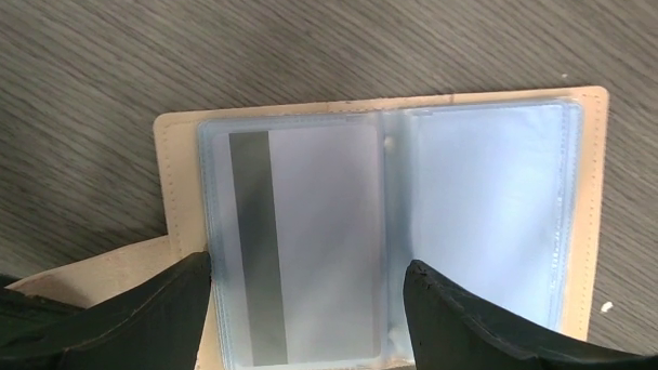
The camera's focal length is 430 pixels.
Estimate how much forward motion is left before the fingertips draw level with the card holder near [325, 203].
0.7in.
